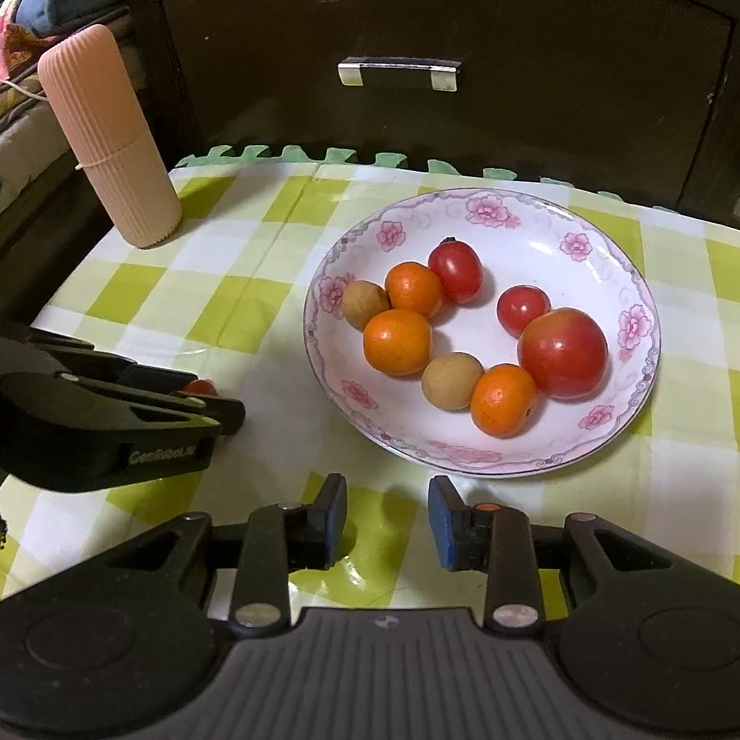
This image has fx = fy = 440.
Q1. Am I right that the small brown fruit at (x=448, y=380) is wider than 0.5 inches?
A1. yes

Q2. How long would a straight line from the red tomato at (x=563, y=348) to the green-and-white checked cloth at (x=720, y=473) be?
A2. 4.7 inches

